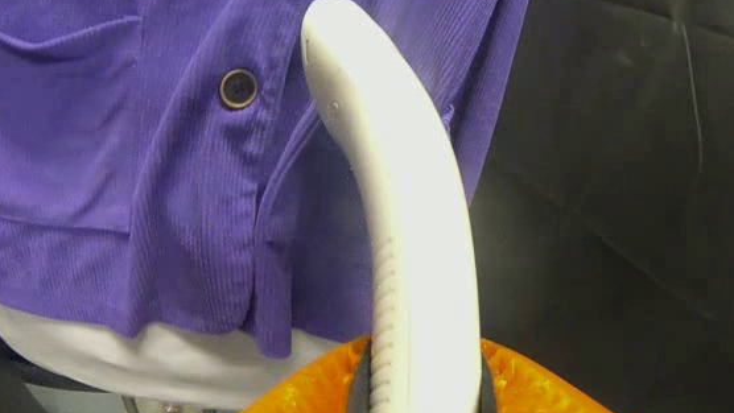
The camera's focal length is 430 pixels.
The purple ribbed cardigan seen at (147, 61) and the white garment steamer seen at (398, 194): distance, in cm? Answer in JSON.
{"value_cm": 17.4}
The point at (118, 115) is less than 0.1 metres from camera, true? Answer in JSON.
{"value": false}
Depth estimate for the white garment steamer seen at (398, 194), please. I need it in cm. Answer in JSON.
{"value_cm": 12.6}
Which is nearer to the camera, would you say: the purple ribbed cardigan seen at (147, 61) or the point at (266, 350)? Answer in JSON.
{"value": "purple ribbed cardigan seen at (147, 61)"}
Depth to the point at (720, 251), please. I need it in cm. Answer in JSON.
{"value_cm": 39.8}
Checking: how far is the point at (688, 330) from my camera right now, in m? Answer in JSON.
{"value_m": 0.421}
